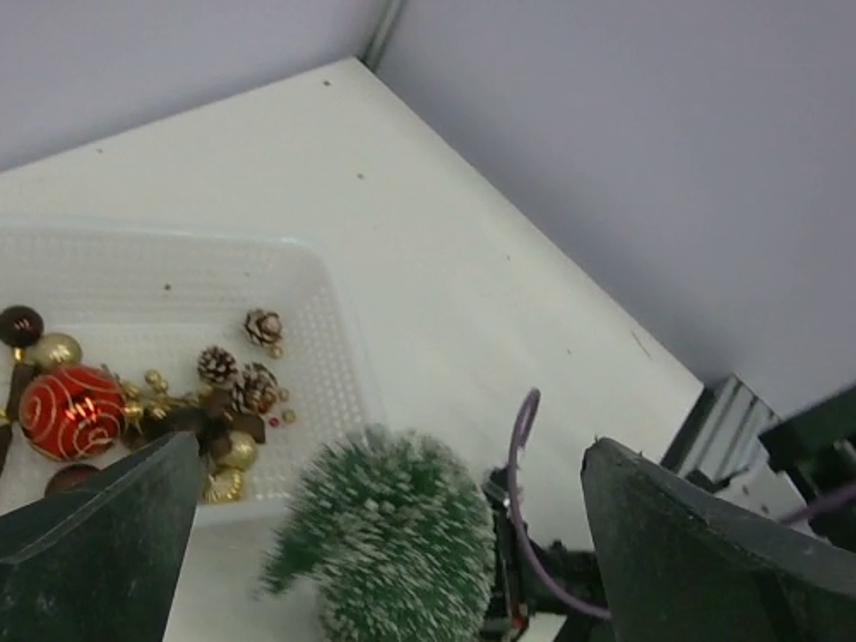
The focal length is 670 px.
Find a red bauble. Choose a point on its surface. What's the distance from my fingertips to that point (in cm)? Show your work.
Where the fingertips would meet: at (386, 455), depth ≈ 14.9 cm
Red bauble: at (71, 406), depth ≈ 49.2 cm
Ahead = object depth - fingertip depth = 49.2 - 14.9 = 34.3 cm
Right of the fingertips ≈ -23.1 cm
Down from the fingertips ≈ 0.9 cm
Distance = √(ahead² + right² + down²) = √(34.3² + (-23.1)² + 0.9²) = 41.4 cm
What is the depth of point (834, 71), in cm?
70.7
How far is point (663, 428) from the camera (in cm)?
84.9
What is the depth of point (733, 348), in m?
0.937
